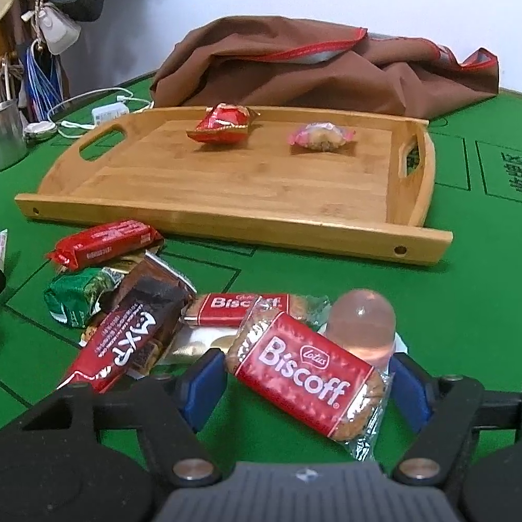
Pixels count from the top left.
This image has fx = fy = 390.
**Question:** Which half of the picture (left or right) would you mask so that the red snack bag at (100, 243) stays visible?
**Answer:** Right

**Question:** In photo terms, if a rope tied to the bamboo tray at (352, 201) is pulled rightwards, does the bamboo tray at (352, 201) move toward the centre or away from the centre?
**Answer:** Away from the centre

